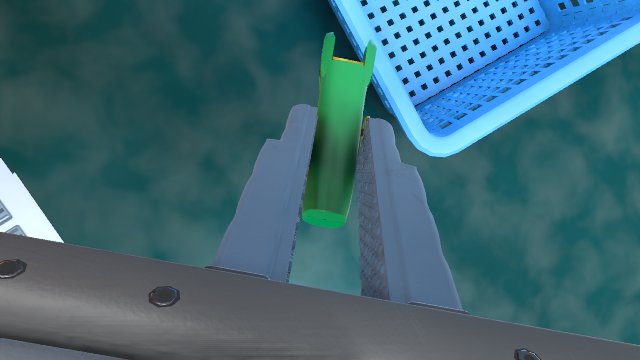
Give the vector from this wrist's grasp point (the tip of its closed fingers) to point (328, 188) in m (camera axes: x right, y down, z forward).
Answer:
(-0.004, 0.023, -0.011)

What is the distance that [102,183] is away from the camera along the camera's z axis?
34.1 cm

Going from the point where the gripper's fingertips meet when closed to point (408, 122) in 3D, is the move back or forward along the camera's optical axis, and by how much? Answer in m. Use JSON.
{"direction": "forward", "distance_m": 0.081}

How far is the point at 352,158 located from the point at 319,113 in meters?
0.03

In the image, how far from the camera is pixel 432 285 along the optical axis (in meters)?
0.10

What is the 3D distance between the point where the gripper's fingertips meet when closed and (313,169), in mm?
19

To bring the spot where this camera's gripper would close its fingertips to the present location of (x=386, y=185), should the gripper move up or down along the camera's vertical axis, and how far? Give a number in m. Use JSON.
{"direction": "down", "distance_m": 0.021}

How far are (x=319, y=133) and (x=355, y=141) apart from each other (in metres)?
0.02

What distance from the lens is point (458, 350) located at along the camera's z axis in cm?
7.3

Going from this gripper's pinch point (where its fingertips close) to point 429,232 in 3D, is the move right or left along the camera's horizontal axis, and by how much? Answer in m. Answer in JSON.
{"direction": "right", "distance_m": 0.021}

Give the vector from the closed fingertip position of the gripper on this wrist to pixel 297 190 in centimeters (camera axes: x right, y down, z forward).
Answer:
(-1.4, 2.2, -7.5)

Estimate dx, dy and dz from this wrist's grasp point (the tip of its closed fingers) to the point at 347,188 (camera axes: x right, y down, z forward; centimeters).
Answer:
(0.4, 2.3, -0.8)

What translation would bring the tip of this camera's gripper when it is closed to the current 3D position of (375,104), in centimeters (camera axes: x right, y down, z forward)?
(3.8, -4.3, 17.6)

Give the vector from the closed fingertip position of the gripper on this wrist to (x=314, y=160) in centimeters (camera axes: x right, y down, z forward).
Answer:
(-1.0, 1.1, -0.4)

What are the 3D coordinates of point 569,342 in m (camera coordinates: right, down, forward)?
(0.043, 0.028, 0.079)

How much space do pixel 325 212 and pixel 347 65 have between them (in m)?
0.07

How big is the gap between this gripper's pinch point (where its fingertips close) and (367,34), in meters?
0.10

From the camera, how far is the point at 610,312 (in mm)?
425

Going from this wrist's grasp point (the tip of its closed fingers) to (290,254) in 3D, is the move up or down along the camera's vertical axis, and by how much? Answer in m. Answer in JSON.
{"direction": "down", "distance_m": 0.036}

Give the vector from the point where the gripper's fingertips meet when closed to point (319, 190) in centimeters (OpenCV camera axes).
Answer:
(-0.8, 2.4, -1.1)
